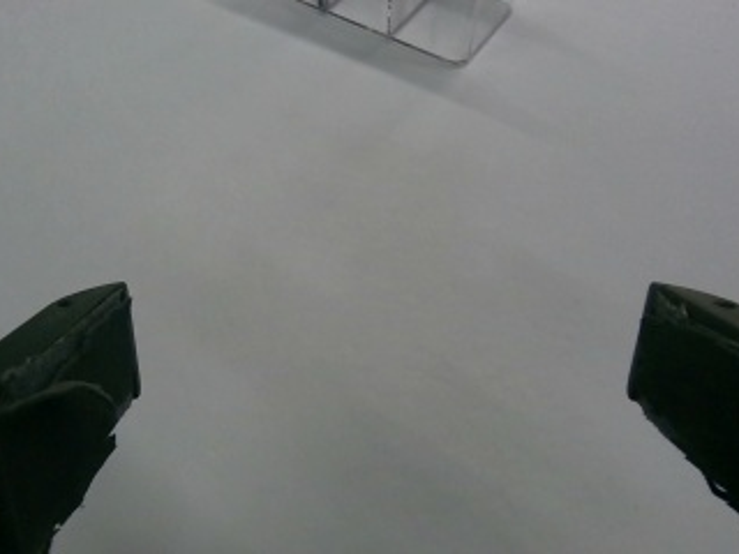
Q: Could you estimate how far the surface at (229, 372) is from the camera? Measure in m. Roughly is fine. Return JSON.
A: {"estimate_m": 0.18}
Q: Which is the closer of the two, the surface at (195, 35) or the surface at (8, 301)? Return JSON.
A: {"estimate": "surface at (8, 301)"}
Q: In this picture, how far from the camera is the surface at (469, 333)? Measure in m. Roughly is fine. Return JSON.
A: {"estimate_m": 0.19}
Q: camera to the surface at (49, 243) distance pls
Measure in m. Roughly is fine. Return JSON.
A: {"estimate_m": 0.20}
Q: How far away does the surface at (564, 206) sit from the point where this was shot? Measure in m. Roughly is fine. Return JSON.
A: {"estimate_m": 0.21}
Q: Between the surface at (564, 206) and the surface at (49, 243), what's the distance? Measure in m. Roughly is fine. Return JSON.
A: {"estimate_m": 0.22}
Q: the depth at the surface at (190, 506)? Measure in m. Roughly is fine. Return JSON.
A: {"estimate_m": 0.16}
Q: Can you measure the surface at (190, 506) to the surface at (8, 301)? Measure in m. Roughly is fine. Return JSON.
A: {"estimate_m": 0.11}
